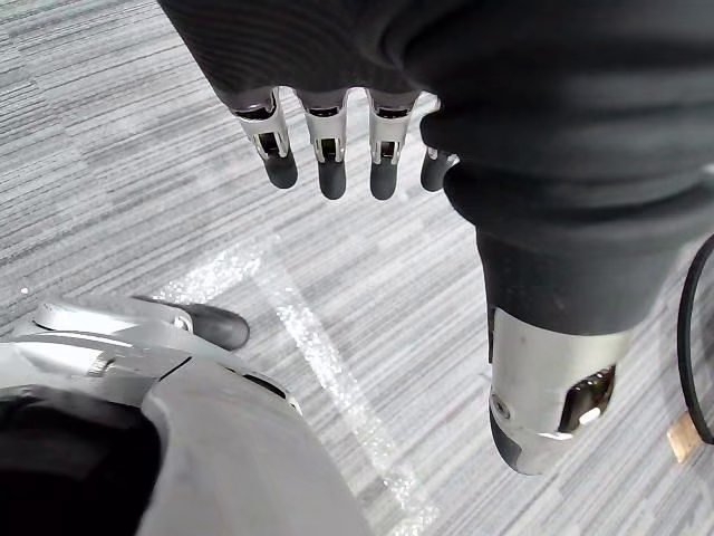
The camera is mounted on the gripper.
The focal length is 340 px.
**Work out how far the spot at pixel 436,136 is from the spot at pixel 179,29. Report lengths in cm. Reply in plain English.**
Between the spot at pixel 436,136 and the spot at pixel 179,29, the distance is 6.4 cm.

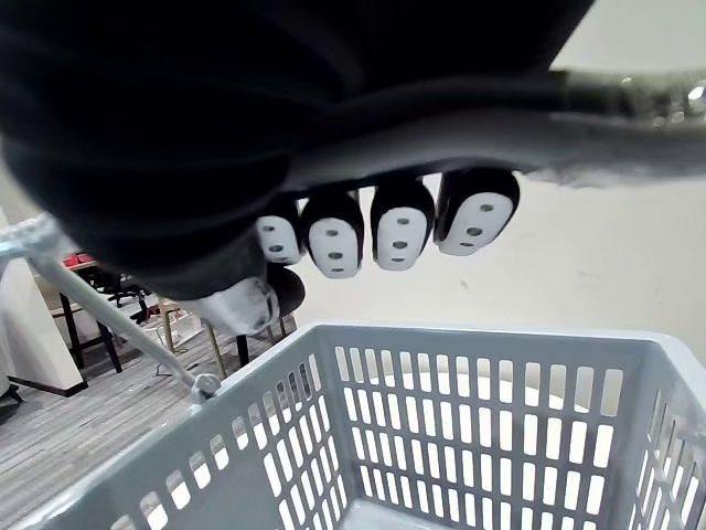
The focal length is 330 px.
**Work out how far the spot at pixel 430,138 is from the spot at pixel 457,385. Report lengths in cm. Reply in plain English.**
Between the spot at pixel 430,138 and the spot at pixel 457,385, the distance is 24.1 cm.

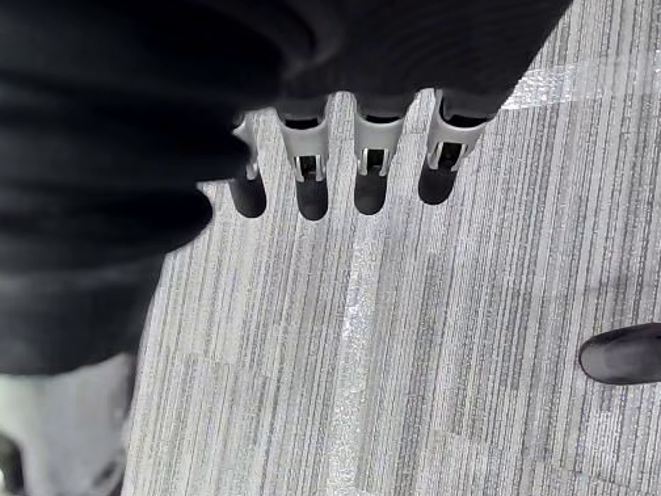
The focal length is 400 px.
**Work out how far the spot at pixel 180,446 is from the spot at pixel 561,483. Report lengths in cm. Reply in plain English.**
Between the spot at pixel 180,446 and the spot at pixel 561,483, the distance is 71.6 cm.

